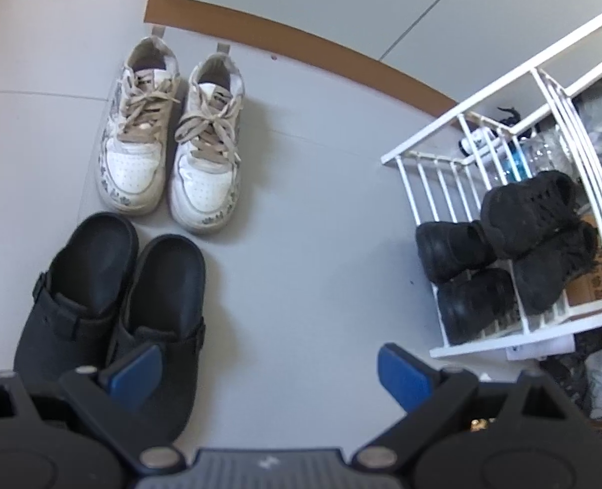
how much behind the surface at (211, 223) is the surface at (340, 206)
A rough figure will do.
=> 17 cm
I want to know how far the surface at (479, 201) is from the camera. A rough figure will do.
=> 91 cm
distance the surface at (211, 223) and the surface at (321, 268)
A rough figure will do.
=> 21 cm
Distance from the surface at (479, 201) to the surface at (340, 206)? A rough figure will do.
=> 48 cm
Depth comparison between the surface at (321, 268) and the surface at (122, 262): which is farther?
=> the surface at (321, 268)
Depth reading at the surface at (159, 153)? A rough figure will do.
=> 48 cm
